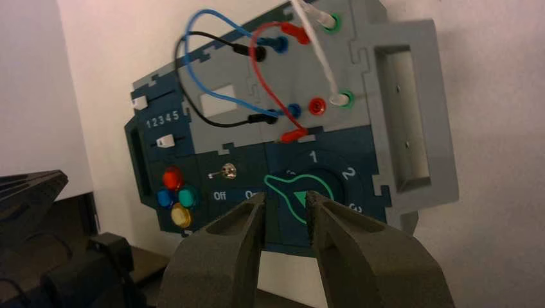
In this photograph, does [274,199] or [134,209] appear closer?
[274,199]

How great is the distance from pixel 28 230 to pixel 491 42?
41.9 cm

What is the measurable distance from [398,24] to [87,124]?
0.721 meters

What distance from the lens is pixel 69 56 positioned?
66.4 cm

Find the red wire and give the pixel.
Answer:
(253,55)

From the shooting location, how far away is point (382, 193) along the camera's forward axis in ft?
0.662

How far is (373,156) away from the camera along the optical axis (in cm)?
20.1

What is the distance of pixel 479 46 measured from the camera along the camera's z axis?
0.728ft

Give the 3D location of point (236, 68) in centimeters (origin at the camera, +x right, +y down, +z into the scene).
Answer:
(-3.1, -8.2, 26.1)

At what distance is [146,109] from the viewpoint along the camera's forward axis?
0.355 metres

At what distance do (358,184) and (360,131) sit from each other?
0.041 meters

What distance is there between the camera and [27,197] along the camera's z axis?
226 millimetres

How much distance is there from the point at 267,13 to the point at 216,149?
0.143 m

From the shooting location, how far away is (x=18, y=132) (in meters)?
0.587

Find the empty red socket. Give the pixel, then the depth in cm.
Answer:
[317, 106], 21.9 cm

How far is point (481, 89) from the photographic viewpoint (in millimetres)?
226

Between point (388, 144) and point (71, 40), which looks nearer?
point (388, 144)

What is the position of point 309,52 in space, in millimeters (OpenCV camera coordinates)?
(32, -81, 216)

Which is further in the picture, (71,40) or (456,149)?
(71,40)
